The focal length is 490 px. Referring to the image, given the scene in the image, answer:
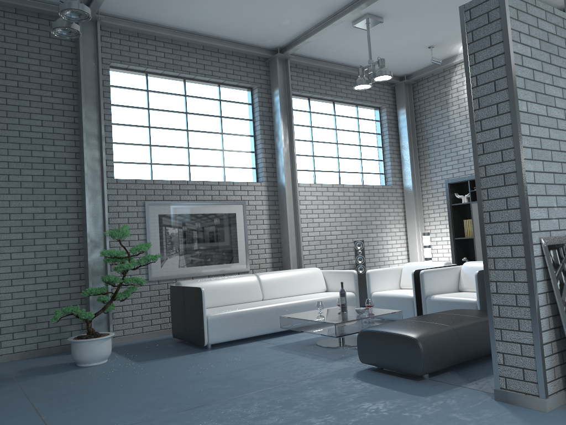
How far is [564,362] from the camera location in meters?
2.93

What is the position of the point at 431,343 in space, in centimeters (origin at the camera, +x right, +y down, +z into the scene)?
(106, 93, 350)

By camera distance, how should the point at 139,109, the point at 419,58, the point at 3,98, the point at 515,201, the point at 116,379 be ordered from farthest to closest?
the point at 419,58, the point at 139,109, the point at 3,98, the point at 116,379, the point at 515,201

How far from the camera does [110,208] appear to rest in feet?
19.8

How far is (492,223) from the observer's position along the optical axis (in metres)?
3.02

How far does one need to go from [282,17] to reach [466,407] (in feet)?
17.1

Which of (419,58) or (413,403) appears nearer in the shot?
(413,403)

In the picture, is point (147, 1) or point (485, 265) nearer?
point (485, 265)

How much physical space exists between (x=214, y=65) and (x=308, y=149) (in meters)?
2.08

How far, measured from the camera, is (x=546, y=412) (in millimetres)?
2755

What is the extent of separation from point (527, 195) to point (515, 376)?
1071 mm

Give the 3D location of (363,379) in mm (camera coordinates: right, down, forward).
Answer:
(599, 1245, 3649)

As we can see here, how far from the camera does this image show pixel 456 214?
311 inches

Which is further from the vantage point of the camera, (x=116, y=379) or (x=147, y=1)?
(x=147, y=1)

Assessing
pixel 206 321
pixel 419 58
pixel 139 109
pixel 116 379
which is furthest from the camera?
pixel 419 58

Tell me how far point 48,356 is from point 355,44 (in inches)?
232

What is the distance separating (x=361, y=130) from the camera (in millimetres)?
8907

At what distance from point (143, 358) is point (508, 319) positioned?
3.52 meters

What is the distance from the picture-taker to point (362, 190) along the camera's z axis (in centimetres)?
851

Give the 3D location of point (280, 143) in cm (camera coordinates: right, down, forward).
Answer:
(-4, -102, 728)

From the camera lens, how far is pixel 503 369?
297 cm

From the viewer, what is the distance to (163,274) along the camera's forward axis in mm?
6306

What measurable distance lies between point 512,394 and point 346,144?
6.16 meters
